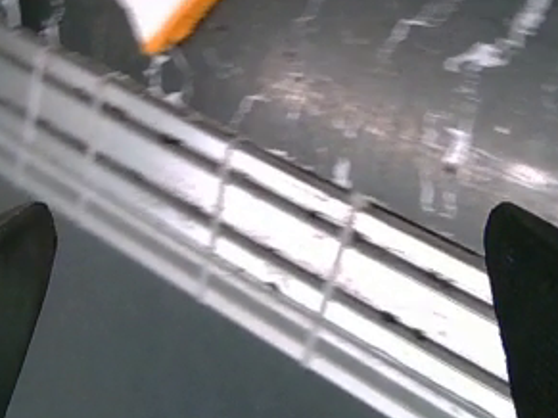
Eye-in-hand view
Query: Estimate how far from the lens the spot at pixel (255, 186) is. Measure in centimeters. Reply in plain English.
Result: The depth at the spot at pixel (255, 186) is 37.1 cm.
Query: What's the depth of the spot at pixel (468, 98) in this frame? Measure in centimeters. Reply in plain English.
Result: The z-distance from the camera to the spot at pixel (468, 98) is 30.1 cm.
Query: Is the spot at pixel (401, 204) more remote from the camera than the spot at pixel (177, 227)?
Result: no
Query: Based on this photo, what's the distance between the spot at pixel (468, 98) and the spot at pixel (317, 395)? Measure in centimeters. Reply in plain English.
Result: A straight line from the spot at pixel (468, 98) to the spot at pixel (317, 395) would be 17.0 cm long.
Query: Find the real distance, not the image one, between the spot at pixel (401, 204) and the spot at pixel (255, 186). Measure in centimeters. Reply in plain English.
Result: A straight line from the spot at pixel (401, 204) to the spot at pixel (255, 186) would be 7.7 cm long.
Query: For this image, determine the depth of the spot at pixel (83, 185). Measure in centimeters. Reply in plain English.
Result: From where the picture was taken, the spot at pixel (83, 185) is about 43.5 cm away.
